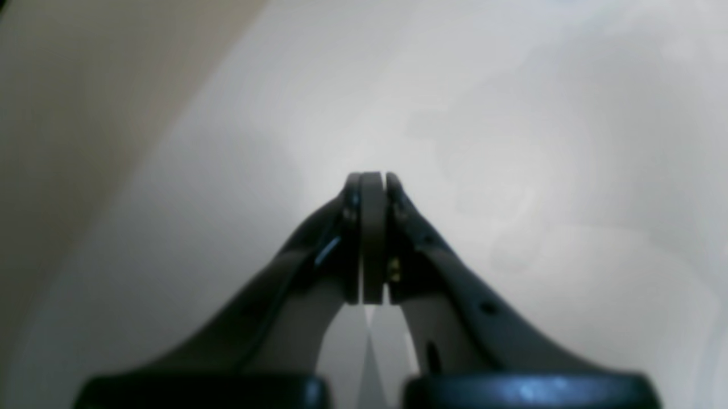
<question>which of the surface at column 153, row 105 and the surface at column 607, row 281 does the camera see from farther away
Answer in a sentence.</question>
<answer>The surface at column 153, row 105 is the farther one.</answer>
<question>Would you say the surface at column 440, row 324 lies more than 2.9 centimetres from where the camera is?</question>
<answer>yes</answer>
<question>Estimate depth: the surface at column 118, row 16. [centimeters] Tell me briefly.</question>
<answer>Maybe 22.2 centimetres.</answer>
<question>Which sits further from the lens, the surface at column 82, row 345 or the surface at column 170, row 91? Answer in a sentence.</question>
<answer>That's the surface at column 170, row 91.</answer>
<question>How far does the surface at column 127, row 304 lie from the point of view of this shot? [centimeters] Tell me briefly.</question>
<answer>Roughly 17.3 centimetres from the viewpoint.</answer>
